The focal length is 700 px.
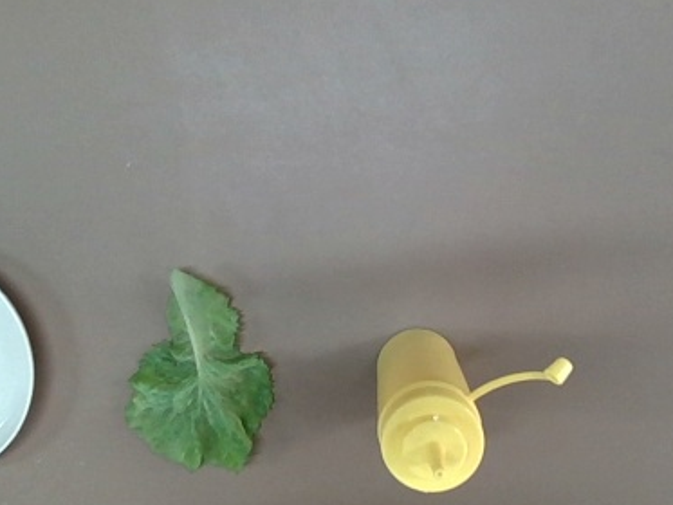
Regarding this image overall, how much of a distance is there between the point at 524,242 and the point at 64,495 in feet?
1.47

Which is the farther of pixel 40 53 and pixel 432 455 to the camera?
pixel 40 53

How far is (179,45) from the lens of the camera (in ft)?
1.79

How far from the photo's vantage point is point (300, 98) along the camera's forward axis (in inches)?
21.51

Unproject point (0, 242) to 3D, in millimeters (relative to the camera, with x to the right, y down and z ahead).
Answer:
(-276, -8, 575)

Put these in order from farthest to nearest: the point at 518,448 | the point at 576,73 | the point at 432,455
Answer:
the point at 518,448 → the point at 576,73 → the point at 432,455

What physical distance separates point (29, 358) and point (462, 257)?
36.0 centimetres

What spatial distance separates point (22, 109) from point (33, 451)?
0.952ft

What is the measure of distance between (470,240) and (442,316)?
0.212ft

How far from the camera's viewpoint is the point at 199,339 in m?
0.56

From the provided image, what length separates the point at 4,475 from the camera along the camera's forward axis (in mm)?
603

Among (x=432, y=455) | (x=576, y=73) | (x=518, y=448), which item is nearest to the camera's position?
(x=432, y=455)

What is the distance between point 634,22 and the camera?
0.52 metres

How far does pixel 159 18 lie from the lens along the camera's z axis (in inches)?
21.45

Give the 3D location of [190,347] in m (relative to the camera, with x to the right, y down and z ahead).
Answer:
(-0.119, 0.077, 0.568)

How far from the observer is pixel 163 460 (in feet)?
1.95

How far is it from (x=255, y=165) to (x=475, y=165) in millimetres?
172

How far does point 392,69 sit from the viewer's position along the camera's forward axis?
539 millimetres

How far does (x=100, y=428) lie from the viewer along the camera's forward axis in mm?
593

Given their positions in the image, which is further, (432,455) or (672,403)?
(672,403)

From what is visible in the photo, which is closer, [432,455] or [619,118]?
[432,455]

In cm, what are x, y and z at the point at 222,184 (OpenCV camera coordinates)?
(-9.0, -5.3, 55.9)

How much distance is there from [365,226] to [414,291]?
0.214 feet
